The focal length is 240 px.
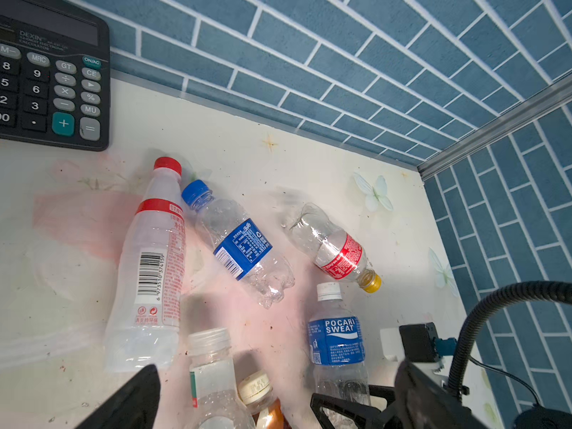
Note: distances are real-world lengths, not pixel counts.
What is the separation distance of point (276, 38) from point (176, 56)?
0.137 metres

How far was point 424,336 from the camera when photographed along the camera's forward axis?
22.5cm

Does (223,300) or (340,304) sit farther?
(340,304)

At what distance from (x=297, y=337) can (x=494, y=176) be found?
596 millimetres

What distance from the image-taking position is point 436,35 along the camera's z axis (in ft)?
1.234

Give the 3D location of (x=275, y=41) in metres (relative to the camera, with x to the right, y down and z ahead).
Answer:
(-0.016, -0.218, 0.344)

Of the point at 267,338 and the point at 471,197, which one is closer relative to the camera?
the point at 267,338

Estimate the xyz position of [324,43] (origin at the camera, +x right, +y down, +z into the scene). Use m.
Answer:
(0.052, -0.222, 0.358)

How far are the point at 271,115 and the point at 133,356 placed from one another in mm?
406

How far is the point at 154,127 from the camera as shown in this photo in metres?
0.313

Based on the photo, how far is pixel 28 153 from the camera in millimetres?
233

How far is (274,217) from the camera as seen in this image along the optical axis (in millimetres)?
360

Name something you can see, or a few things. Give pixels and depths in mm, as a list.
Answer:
- pocari sweat bottle (337, 341): 265 mm

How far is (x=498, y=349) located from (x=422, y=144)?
0.472 m

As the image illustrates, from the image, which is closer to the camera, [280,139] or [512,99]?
[280,139]

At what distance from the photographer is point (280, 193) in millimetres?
384

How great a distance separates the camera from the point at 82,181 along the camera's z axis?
0.812 ft

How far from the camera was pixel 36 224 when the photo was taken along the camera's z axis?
0.215 meters
